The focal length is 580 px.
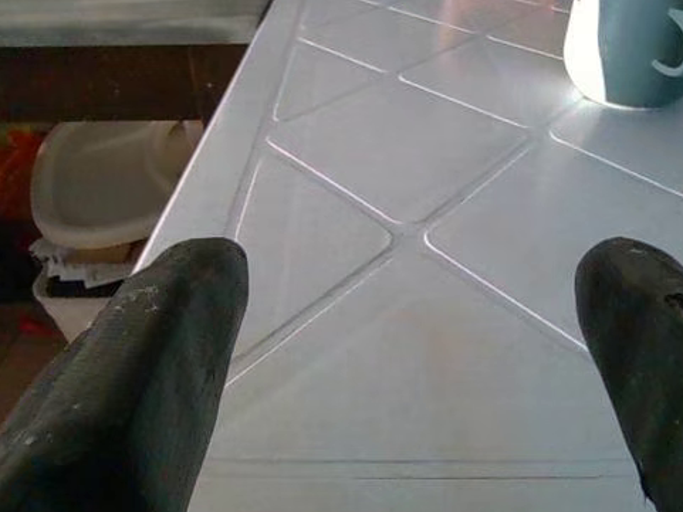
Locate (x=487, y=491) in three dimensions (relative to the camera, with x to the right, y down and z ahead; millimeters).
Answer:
(34, 54, 133)

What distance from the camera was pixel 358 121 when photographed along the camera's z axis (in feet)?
0.976

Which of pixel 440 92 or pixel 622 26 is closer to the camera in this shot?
pixel 622 26

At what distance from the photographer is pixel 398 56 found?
1.243 feet

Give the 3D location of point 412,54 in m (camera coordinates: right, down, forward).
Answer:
(0.047, -0.135, 0.381)

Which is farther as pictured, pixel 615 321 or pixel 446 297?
pixel 446 297

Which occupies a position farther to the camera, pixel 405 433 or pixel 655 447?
pixel 405 433

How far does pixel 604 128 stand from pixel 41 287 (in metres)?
0.946

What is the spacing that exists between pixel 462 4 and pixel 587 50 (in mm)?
223

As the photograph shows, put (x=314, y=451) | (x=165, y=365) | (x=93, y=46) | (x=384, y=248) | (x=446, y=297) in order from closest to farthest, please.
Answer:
(x=165, y=365)
(x=314, y=451)
(x=446, y=297)
(x=384, y=248)
(x=93, y=46)

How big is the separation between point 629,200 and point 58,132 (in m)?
1.189

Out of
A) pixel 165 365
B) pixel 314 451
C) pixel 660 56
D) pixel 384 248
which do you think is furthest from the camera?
pixel 660 56

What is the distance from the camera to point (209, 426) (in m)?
0.087

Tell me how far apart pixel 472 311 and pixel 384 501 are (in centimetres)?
7.0

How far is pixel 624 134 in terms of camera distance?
0.279m

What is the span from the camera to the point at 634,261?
88 mm

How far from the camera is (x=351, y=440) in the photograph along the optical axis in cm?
14.5

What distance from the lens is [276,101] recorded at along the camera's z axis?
32.4 centimetres

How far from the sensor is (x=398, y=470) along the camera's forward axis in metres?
0.138

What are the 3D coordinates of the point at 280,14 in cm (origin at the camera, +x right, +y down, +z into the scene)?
(-5.0, -19.8, 47.0)

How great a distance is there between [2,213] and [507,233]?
1.176 m

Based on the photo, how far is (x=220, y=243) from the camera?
0.332 ft

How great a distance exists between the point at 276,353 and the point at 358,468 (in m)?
0.044
